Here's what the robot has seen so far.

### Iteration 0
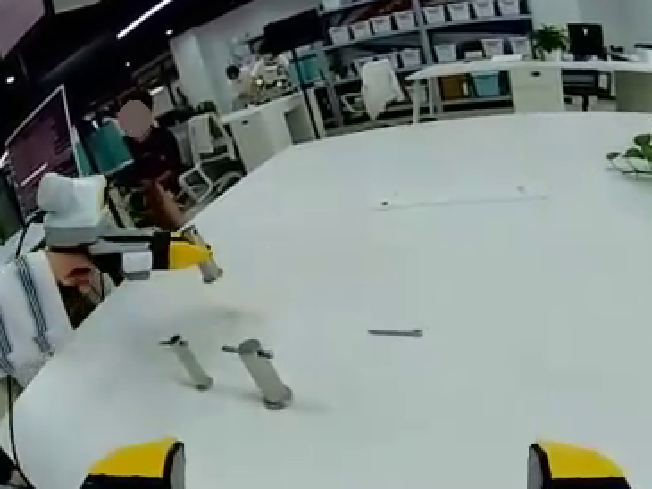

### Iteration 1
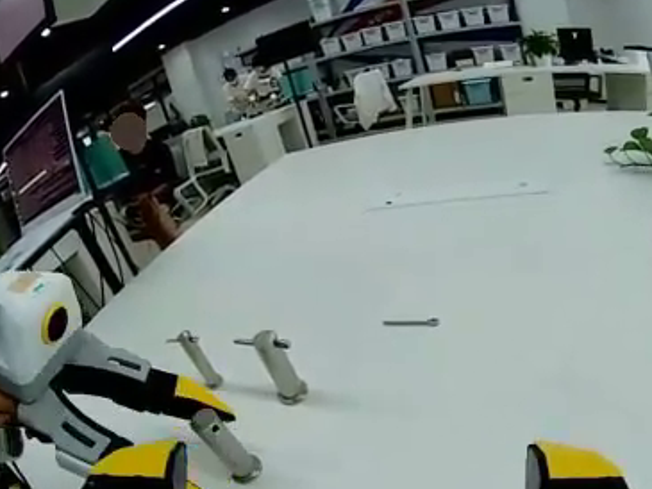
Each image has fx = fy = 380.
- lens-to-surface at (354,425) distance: 25 centimetres
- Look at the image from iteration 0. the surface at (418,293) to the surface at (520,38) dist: 513 centimetres
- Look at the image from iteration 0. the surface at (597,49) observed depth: 246 centimetres
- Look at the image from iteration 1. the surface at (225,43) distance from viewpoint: 533 centimetres
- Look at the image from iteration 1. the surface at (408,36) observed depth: 447 centimetres
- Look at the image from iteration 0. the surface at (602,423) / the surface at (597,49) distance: 377 centimetres
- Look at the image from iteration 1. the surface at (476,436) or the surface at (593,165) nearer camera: the surface at (476,436)
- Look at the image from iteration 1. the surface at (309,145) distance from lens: 404 centimetres
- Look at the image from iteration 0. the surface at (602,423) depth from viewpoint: 19 centimetres
